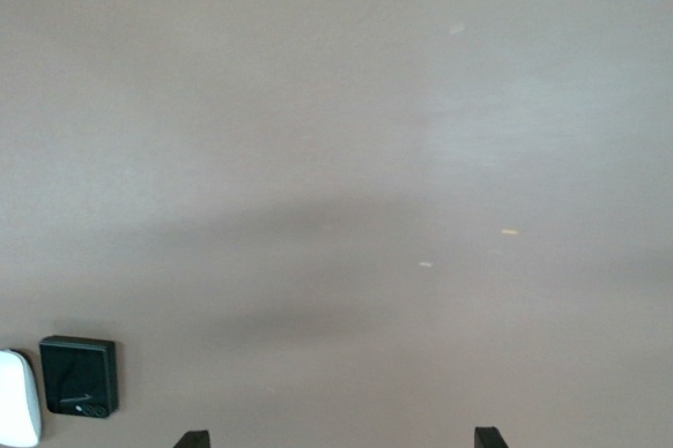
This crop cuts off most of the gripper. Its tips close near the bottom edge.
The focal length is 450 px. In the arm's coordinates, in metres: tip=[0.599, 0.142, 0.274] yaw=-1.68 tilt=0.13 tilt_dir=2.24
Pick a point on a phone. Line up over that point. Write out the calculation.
Phone: pixel (79, 375)
Where the gripper would land: (385, 276)
Offset right in the image ≈ -0.328 m
Offset up in the image ≈ -0.107 m
Image right, in the arm's axes = (cos(yaw), sin(yaw)) = (cos(-1.68), sin(-1.68)) = (-0.109, -0.994)
Image up, in the arm's axes = (-sin(yaw), cos(yaw)) = (0.994, -0.109)
Move = offset right · image right + offset up · image up = -0.328 · (-0.109, -0.994) + (-0.107) · (0.994, -0.109) = (-0.071, 0.338) m
New position = tip + move = (0.599, 0.142) + (-0.071, 0.338) = (0.528, 0.480) m
Distance to move = √((-0.071)² + 0.338²) = 0.345 m
Lined up before moving (within 0.02 m)? 0.345 ≥ 0.02, so no
